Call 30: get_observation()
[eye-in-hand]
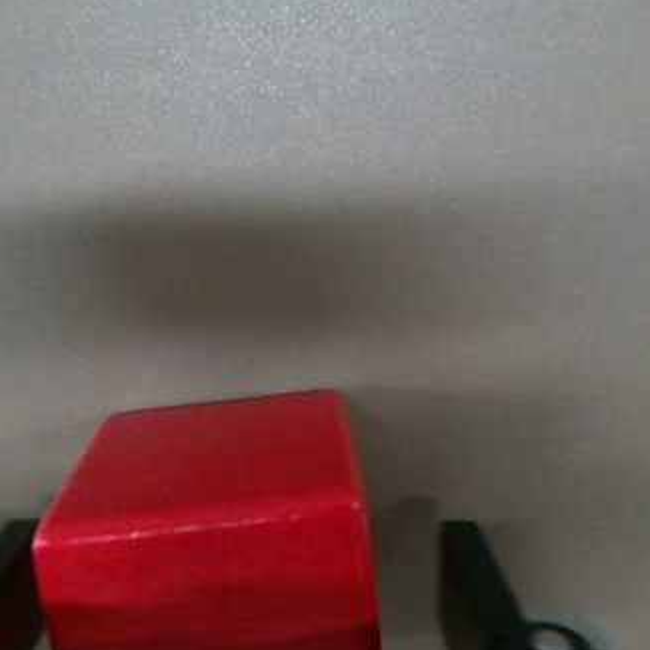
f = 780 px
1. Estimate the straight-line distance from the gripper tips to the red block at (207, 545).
53 mm
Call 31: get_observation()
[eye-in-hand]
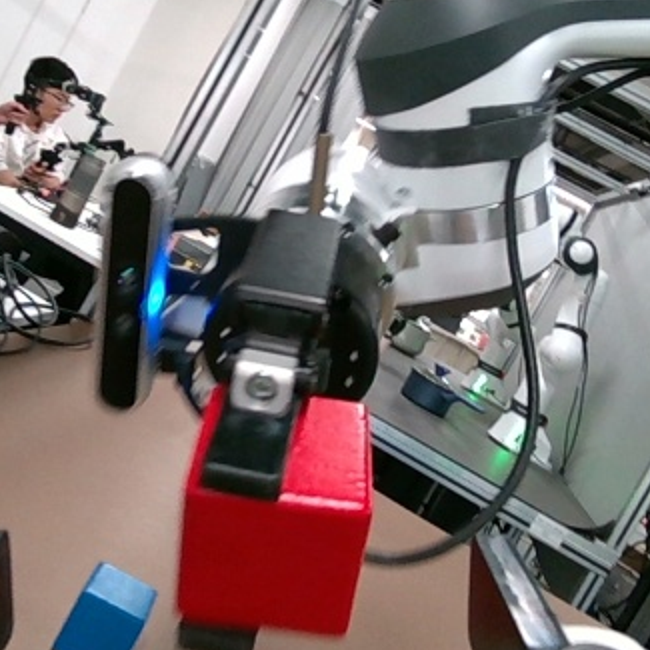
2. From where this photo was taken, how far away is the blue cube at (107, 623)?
517 mm
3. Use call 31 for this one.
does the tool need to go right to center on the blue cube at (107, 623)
No
